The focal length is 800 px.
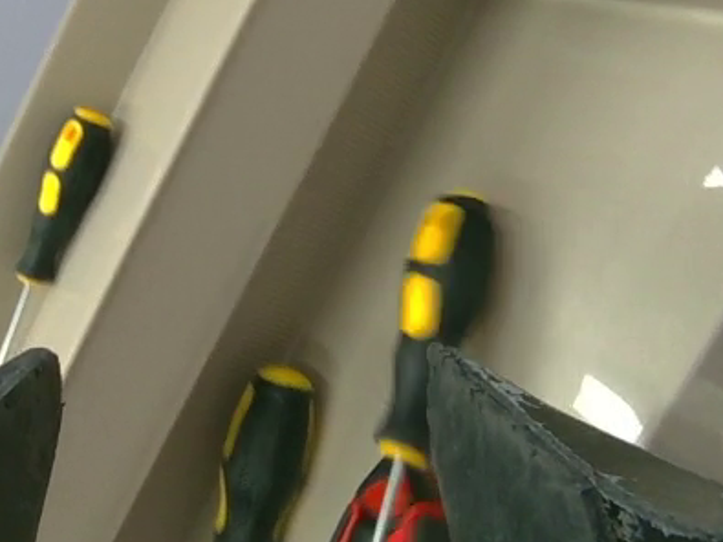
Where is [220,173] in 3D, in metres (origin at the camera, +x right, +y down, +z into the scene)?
(-0.042, -0.029, 0.229)

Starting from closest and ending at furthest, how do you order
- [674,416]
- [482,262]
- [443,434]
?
[443,434], [674,416], [482,262]

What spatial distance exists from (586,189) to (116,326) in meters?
0.14

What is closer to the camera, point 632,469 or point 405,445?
point 632,469

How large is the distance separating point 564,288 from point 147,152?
17.8 centimetres

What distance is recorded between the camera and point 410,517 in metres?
0.24

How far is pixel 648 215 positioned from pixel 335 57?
0.325 ft

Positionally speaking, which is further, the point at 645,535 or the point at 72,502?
the point at 72,502

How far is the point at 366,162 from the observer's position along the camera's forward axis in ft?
0.96

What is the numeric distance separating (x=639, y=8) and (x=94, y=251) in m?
0.23

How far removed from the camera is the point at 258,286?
28.5cm

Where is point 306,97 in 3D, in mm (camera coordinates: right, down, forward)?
(-17, -52, 238)

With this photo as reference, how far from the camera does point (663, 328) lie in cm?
21.7

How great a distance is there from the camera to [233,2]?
0.31 m

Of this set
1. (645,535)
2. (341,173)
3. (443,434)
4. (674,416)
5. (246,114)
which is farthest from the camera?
(341,173)

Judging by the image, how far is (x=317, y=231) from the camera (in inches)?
11.48

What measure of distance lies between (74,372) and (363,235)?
0.12 meters

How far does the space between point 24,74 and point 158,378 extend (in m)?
0.35

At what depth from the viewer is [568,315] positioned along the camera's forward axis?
0.24 m

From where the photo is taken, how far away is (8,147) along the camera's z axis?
1.116ft

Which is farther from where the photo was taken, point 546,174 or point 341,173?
point 341,173

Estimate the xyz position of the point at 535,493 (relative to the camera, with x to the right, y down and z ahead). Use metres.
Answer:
(0.020, 0.026, 0.097)

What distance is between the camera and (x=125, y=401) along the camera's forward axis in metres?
0.24
